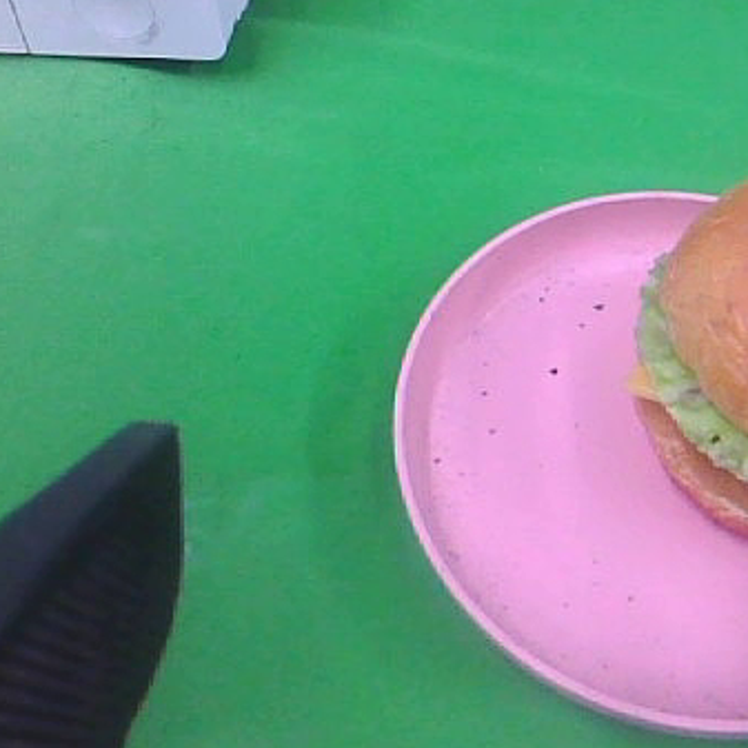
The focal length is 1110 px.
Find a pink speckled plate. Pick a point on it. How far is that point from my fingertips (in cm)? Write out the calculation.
Where the fingertips would meet: pixel (490, 506), depth ≈ 12.0 cm
Pink speckled plate: pixel (520, 471), depth ≈ 40.1 cm
Forward = object depth - fingertip depth = 40.1 - 12.0 = 28.1 cm
Right of the fingertips ≈ 1.1 cm
Down from the fingertips ≈ 6.1 cm
Total distance = sqrt(forward^2 + right^2 + down^2) = sqrt(28.1^2 + 1.1^2 + 6.1^2) = 28.8 cm
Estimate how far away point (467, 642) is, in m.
0.367
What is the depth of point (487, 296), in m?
0.442
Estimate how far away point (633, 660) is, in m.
0.360
